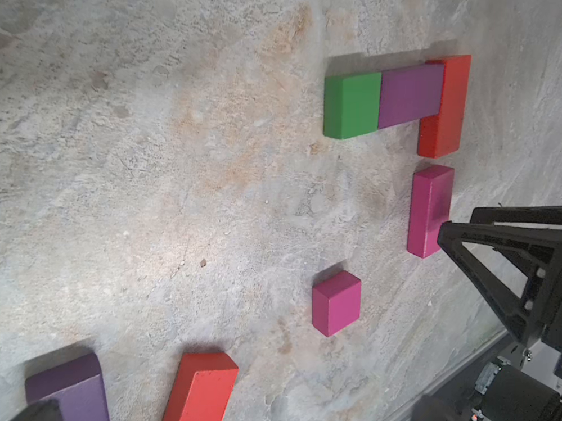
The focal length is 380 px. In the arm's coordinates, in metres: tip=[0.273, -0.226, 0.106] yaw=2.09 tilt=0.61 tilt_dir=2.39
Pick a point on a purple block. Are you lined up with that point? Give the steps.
Purple block: at (71, 382)
Where the gripper would land if it went straight down: (124, 266)
Error right in the image ~ -0.029 m
Error up in the image ~ -0.038 m
Image right, in the arm's axes = (cos(yaw), sin(yaw)) = (cos(2.09), sin(2.09)) = (-0.496, 0.868)
Image up, in the arm's axes = (-sin(yaw), cos(yaw)) = (-0.868, -0.496)
Move = error right * image right + error up * image up = -0.029 * (-0.496, 0.868) + (-0.038) * (-0.868, -0.496) = (0.047, -0.006) m
Goal = tip + move = (0.273, -0.226) + (0.047, -0.006) = (0.320, -0.232) m
Length of the move = sqrt(0.047**2 + (-0.006)**2) = 0.047 m
Lined up (within 0.02 m)? 0.047 >= 0.02, so no
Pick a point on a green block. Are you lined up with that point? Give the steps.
Green block: at (352, 94)
Where the gripper would land if it went straight down: (124, 266)
Error right in the image ~ 0.119 m
Error up in the image ~ 0.067 m
Image right, in the arm's axes = (cos(yaw), sin(yaw)) = (cos(2.09), sin(2.09)) = (-0.496, 0.868)
Image up, in the arm's axes = (-sin(yaw), cos(yaw)) = (-0.868, -0.496)
Move = error right * image right + error up * image up = 0.119 * (-0.496, 0.868) + 0.067 * (-0.868, -0.496) = (-0.117, 0.070) m
Goal = tip + move = (0.273, -0.226) + (-0.117, 0.070) = (0.156, -0.156) m
Length of the move = sqrt((-0.117)**2 + 0.070**2) = 0.136 m
Lined up (within 0.02 m)? 0.136 >= 0.02, so no
